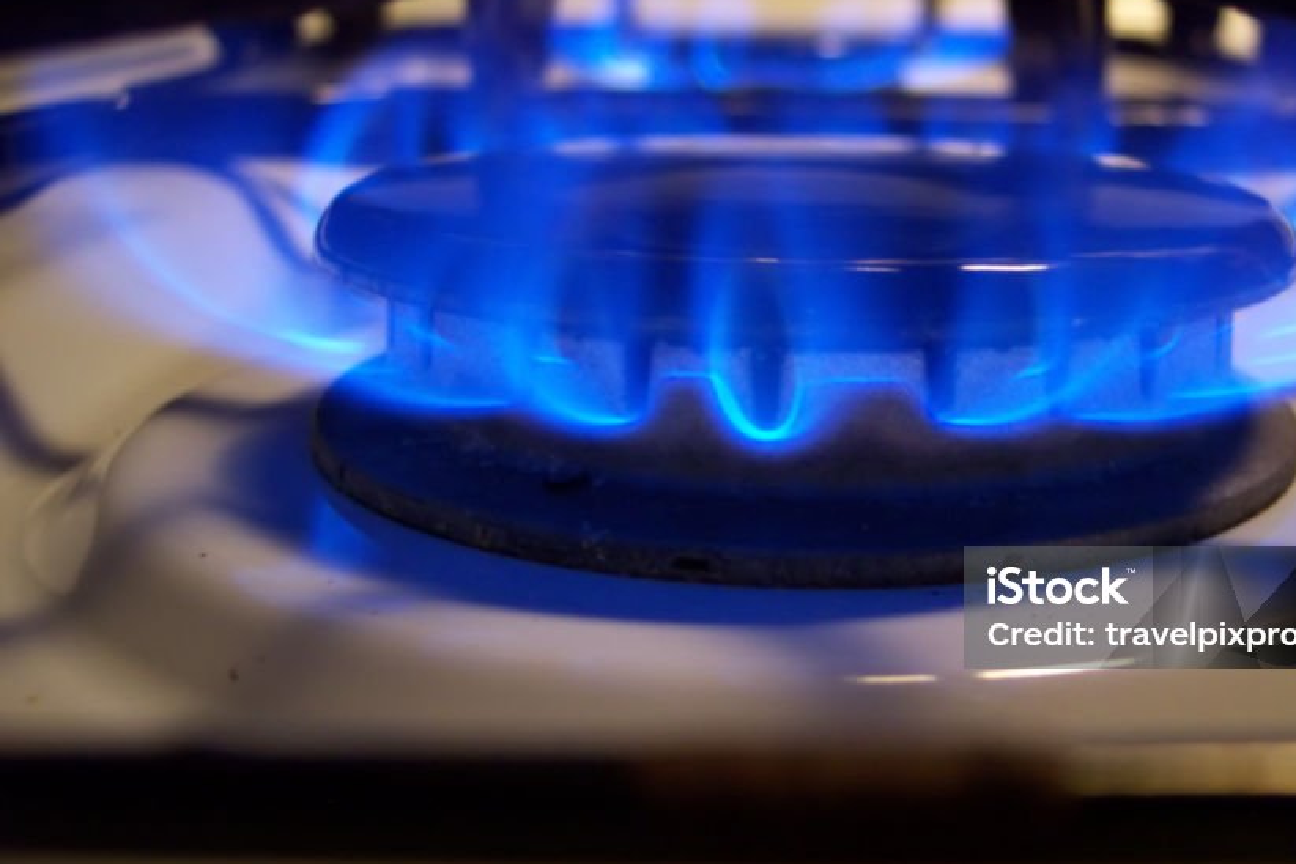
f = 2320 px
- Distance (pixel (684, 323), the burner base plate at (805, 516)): 1.7 cm
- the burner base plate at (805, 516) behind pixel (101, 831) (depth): 2.8 cm
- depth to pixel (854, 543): 17.0 cm
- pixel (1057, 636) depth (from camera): 16.1 cm
